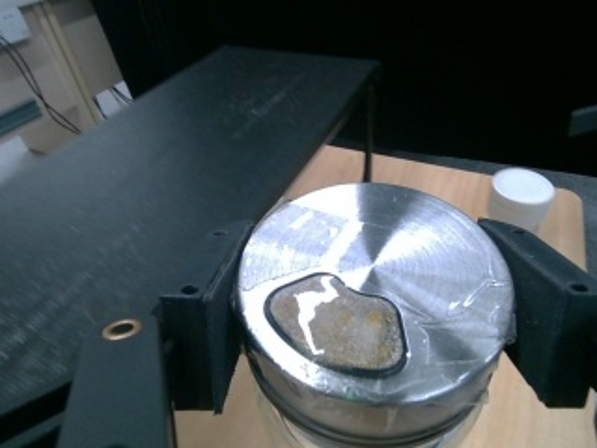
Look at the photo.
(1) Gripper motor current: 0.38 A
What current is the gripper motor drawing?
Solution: The gripper motor is drawing 0.38 A.
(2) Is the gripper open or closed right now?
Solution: Partly open, around a round lid
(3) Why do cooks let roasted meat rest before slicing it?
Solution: Resting helps the meat hold on to its juices when it is cut.
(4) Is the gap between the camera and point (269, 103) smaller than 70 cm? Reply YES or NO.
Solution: YES
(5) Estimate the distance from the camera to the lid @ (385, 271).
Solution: around 8.1 cm
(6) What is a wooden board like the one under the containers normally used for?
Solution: A board like that is often used as a surface for cutting or preparing food.
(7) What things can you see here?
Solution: Metal-lidded container, white-topped container, wooden board, black raised surface, gripper, cables
